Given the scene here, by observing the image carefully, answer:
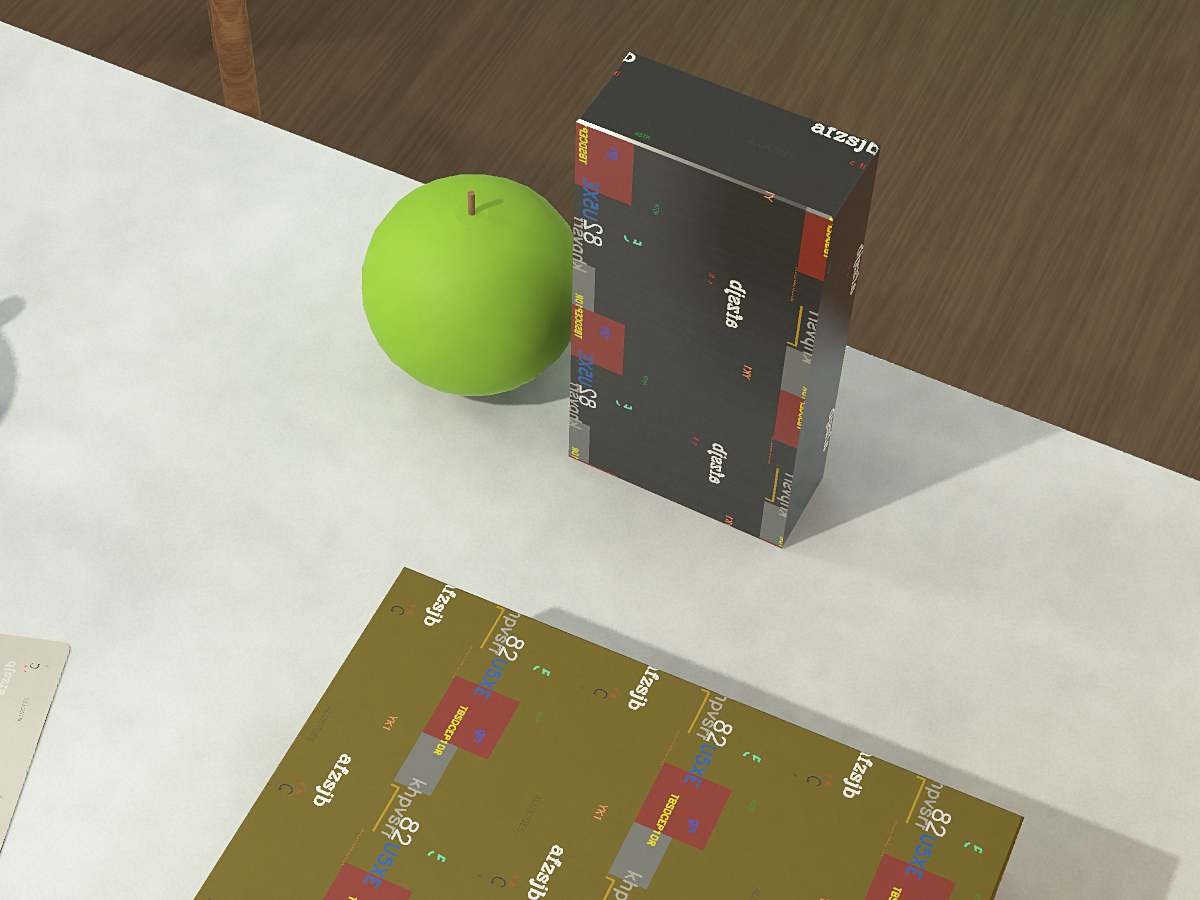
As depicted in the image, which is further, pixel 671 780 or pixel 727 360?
pixel 727 360

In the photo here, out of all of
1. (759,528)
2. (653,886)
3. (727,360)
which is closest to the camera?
(653,886)

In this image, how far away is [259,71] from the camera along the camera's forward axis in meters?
2.235

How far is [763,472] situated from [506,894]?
0.193 meters

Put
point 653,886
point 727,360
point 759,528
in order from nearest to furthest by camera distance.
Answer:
point 653,886 → point 727,360 → point 759,528

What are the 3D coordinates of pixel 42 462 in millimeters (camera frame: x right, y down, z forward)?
(-203, 5, 803)

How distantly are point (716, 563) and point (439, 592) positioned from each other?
126 millimetres

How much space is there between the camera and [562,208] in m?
2.128

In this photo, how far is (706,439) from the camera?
76.1 centimetres

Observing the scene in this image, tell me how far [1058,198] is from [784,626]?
1.471 meters

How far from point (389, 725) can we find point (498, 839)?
0.168 ft

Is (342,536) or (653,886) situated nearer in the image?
(653,886)

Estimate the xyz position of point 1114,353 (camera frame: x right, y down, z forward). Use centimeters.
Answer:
(47.5, -8.9, 203.3)

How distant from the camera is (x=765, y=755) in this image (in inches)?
26.16

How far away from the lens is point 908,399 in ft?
2.728

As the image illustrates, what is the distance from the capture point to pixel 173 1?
2.297 m

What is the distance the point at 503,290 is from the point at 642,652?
13.6 centimetres

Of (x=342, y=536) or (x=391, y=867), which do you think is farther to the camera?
(x=342, y=536)

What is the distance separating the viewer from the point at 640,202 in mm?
689

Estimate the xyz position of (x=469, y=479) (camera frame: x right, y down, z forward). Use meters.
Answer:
(-0.048, 0.011, 0.803)

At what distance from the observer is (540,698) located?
67.5cm

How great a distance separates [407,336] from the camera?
0.783 metres

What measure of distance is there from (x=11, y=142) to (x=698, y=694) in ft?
1.335
